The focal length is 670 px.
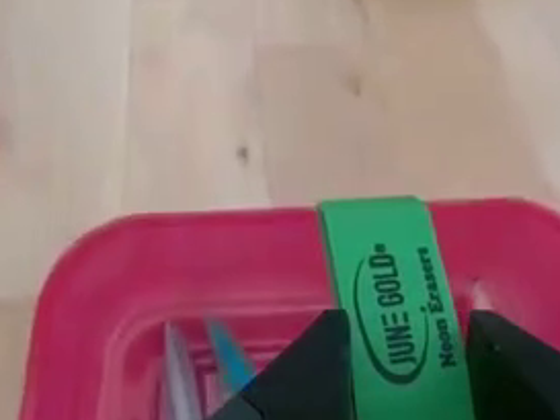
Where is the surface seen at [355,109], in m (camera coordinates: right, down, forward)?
(0.028, -0.036, 0.241)

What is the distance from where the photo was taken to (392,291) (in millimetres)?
106

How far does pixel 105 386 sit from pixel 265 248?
54 millimetres

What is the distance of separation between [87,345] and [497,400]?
11.1 centimetres

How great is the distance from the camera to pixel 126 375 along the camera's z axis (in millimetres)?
177

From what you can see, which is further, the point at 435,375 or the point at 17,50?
the point at 17,50

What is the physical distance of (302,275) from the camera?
18.1 cm

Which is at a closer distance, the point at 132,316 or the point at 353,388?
the point at 353,388

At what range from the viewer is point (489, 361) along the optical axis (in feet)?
0.290

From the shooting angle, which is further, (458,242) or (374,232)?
(458,242)

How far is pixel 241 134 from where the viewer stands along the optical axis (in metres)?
0.234

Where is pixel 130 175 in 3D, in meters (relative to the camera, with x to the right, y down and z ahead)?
(-0.048, -0.011, 0.224)

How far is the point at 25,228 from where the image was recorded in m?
0.212

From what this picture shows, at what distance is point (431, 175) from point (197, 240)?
93 mm

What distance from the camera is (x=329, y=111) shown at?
0.240 meters

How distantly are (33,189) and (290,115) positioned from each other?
0.291 feet

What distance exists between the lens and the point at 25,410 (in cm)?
14.8
